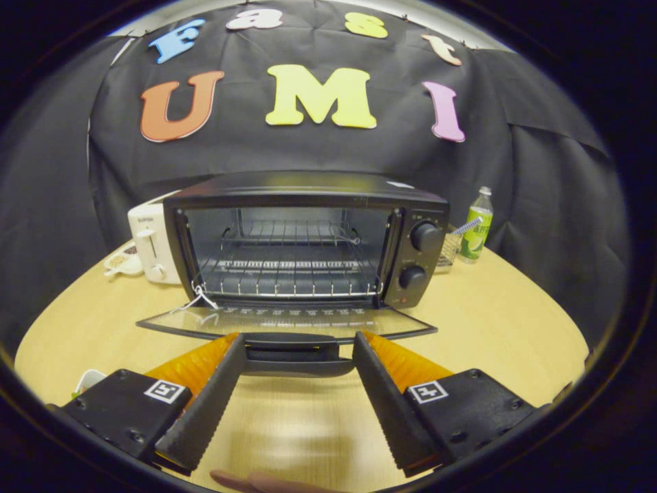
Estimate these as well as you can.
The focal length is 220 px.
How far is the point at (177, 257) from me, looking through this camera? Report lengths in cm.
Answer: Depth: 22.0 centimetres.
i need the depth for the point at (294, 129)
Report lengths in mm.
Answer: Somewhere near 558 millimetres.
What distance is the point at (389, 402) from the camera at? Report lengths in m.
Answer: Somewhere near 0.071 metres.
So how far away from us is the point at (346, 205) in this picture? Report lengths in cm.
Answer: Depth: 21.0 centimetres.
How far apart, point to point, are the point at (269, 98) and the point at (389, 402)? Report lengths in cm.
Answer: Roughly 75.9 centimetres in a straight line.
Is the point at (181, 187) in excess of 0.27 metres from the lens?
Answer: yes
